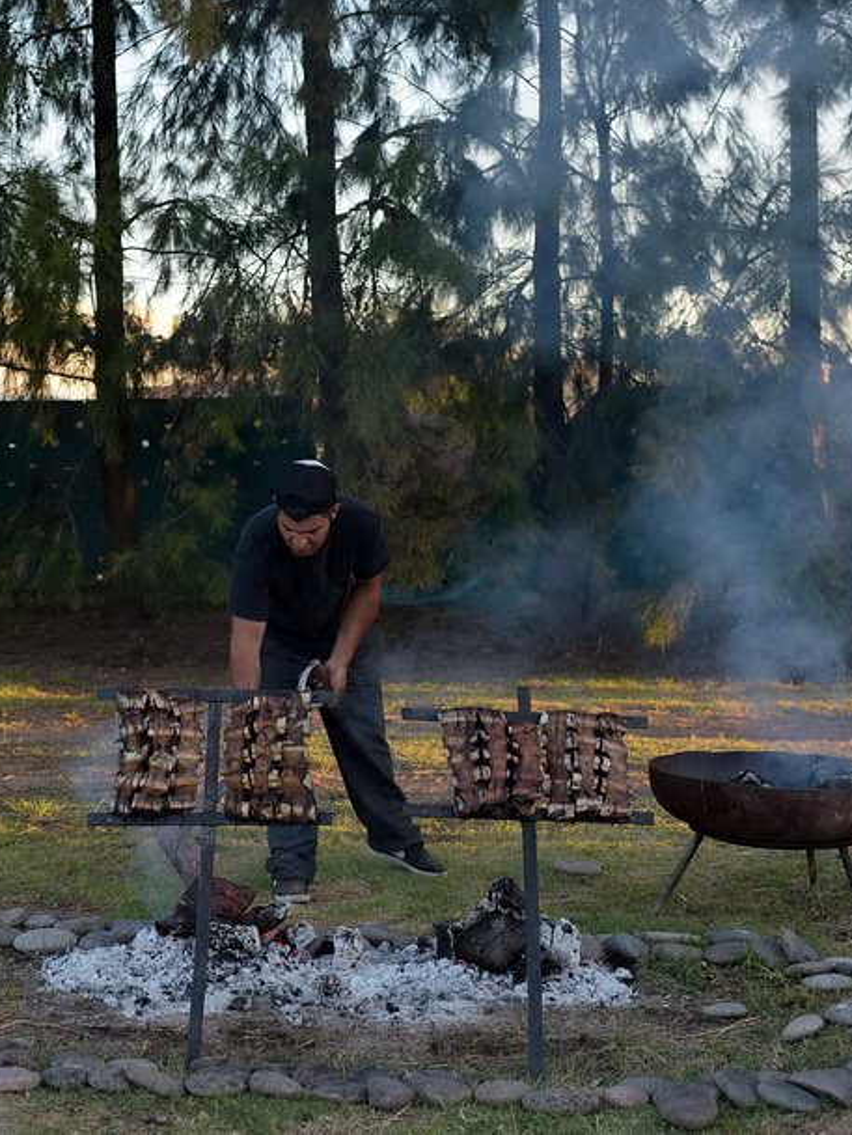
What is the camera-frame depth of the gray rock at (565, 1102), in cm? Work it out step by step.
Edge pixels: (521, 1100), (600, 1103)
Real span across the view: about 17.2 cm
Apparent span = sqrt((600 - 521)^2 + (1103 - 1100)^2) = 79 px
Focal length: about 1590 px
Depth = focal length * real span / apparent span = 1590 * 17.2 / 79 = 346.2 cm
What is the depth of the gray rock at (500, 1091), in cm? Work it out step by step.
Edge pixels: (472, 1091), (533, 1091)
Real span across the view: about 13.5 cm
Apparent span = 533 - 472 = 61 px
Depth = focal length * real span / apparent span = 1590 * 13.5 / 61 = 351.9 cm
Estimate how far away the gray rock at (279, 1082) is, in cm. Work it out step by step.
Edge pixels: (247, 1082), (304, 1088)
Real span across the view: about 12.7 cm
Apparent span = sqrt((304 - 247)^2 + (1088 - 1082)^2) = 57 px
Depth = focal length * real span / apparent span = 1590 * 12.7 / 57 = 354.3 cm
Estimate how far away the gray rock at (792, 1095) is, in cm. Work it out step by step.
Edge pixels: (754, 1083), (822, 1107)
Real span across the view: about 15.7 cm
Apparent span = sqrt((822 - 754)^2 + (1107 - 1083)^2) = 72 px
Depth = focal length * real span / apparent span = 1590 * 15.7 / 72 = 346.7 cm
